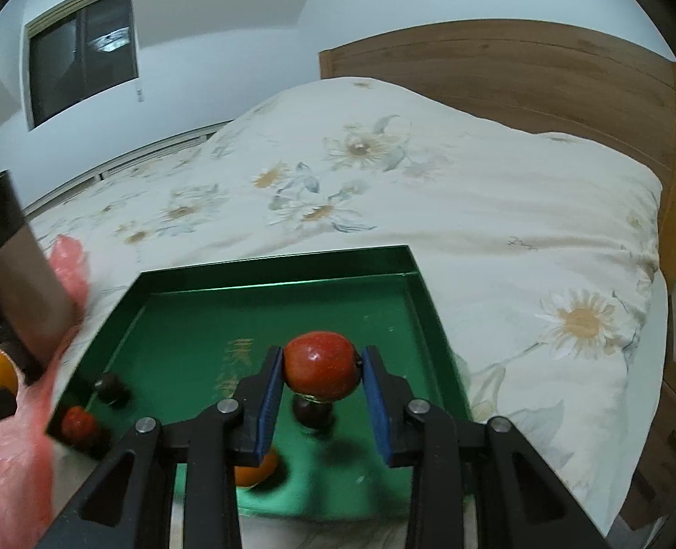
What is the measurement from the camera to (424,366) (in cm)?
18.3

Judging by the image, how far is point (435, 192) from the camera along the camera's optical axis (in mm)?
381

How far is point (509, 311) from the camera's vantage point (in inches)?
8.13

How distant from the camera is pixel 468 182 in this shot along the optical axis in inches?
14.33

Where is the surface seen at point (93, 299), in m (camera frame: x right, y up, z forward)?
(-0.331, -0.032, 0.270)

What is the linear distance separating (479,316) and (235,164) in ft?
2.069

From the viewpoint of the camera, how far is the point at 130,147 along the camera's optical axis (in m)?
1.348

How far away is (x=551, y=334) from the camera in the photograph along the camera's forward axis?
17.7 centimetres

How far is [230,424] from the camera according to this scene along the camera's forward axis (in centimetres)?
6.6

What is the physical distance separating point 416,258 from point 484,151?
0.903ft

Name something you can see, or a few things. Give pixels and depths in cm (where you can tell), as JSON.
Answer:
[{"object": "tray", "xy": [185, 339], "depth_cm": 22.0}, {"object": "wooden headboard", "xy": [512, 67]}, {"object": "red fruit", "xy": [79, 423]}, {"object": "dark fruit", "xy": [313, 413], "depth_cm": 14.3}, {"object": "flowered duvet", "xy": [421, 194], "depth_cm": 38.7}]

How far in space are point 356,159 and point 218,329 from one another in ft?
1.299

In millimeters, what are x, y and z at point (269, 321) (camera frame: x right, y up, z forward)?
(-59, -41, 235)

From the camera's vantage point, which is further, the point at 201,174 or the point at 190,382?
the point at 201,174

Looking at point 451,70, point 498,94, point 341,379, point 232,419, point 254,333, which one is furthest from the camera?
point 451,70

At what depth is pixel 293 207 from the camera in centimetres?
41.6

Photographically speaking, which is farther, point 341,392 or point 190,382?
point 190,382

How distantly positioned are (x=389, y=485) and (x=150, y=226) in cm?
52.5
